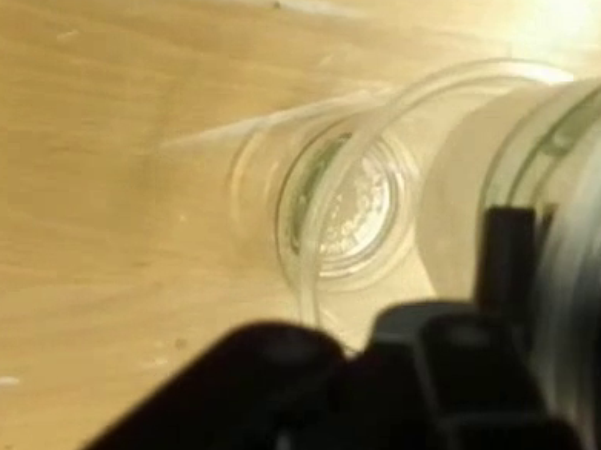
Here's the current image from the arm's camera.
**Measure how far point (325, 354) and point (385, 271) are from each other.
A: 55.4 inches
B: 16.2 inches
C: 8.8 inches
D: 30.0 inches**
C

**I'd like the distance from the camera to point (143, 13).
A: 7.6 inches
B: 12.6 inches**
B

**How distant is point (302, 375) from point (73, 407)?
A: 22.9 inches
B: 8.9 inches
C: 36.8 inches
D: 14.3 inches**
B

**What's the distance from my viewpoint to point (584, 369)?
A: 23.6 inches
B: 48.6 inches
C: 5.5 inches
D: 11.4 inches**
C

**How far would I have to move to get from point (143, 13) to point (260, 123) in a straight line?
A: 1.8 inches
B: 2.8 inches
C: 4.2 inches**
A

